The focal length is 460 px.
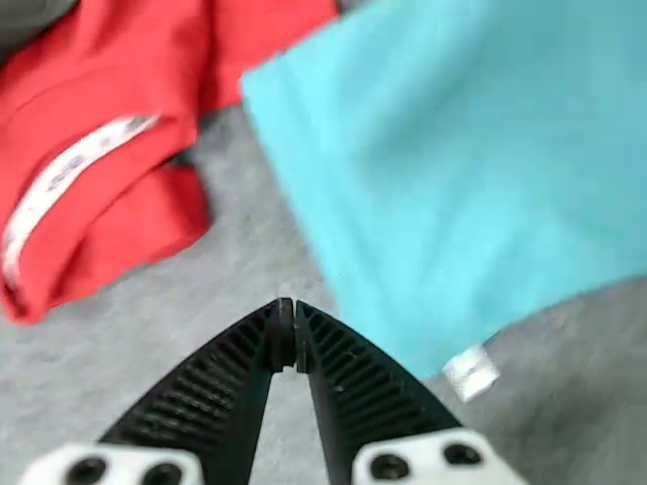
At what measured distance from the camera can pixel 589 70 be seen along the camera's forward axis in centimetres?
18.3

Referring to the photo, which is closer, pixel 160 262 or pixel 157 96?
pixel 157 96

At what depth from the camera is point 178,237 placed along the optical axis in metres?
0.20

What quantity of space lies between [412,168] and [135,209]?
0.12 m

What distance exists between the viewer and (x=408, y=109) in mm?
197

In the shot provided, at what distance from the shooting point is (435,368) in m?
0.22

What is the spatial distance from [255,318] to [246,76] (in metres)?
0.12

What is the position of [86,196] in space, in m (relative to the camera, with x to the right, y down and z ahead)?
(-0.098, -0.018, 0.202)

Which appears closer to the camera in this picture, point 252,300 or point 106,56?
point 106,56

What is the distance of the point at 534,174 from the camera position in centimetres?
19.6

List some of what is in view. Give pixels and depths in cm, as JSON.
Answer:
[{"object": "red shirt", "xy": [102, 182], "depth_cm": 19.9}, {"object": "teal shirt", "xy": [455, 172], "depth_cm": 20.1}]

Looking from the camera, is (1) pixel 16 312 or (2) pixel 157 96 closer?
(2) pixel 157 96

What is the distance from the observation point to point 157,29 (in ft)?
0.57

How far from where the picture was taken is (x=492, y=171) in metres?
0.20

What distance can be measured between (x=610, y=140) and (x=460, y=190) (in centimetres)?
6.0

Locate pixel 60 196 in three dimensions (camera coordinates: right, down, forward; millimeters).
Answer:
(-109, -18, 202)

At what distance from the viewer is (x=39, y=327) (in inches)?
9.59

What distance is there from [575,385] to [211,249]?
182mm
